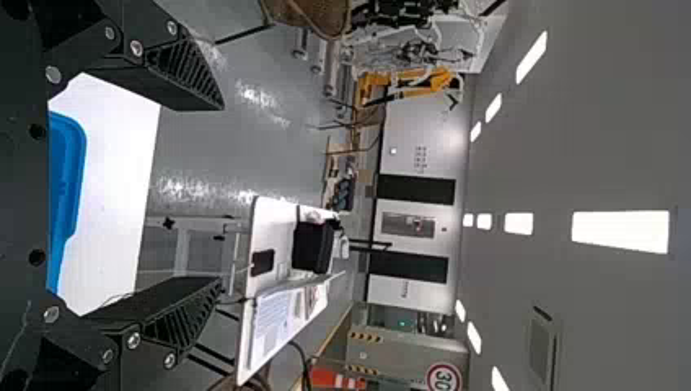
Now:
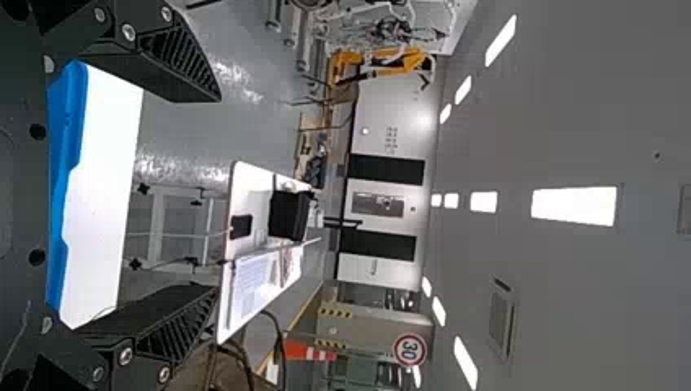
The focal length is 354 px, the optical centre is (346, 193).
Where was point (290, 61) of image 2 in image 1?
[317, 87]
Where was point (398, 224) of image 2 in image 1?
[429, 244]
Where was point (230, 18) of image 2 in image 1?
[258, 51]
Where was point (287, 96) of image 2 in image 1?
[315, 121]
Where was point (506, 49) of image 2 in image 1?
[536, 66]
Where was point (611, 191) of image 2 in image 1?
[663, 216]
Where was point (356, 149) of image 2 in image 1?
[384, 169]
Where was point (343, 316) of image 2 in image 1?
[373, 341]
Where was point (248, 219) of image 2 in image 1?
[270, 253]
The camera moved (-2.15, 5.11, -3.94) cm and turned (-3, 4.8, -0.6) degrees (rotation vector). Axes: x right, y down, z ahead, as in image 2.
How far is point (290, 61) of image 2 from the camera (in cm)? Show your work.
Match in image 1: (317, 87)
Lens distortion: small
With the camera's turn undone = (317, 87) rotated by (3, -4.8, 0.6) degrees = (287, 65)
Disparity in y = 65 - 61 = 4 px, too small to triangulate
Depth ≈ 390.9 cm
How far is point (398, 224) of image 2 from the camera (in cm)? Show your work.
Match in image 1: (429, 244)
Lens distortion: small
With the camera's turn undone = (429, 244) rotated by (3, -4.8, 0.6) degrees = (397, 225)
Disparity in x = 397 - 398 = -1 px, too small to triangulate
Depth ≈ 819.6 cm
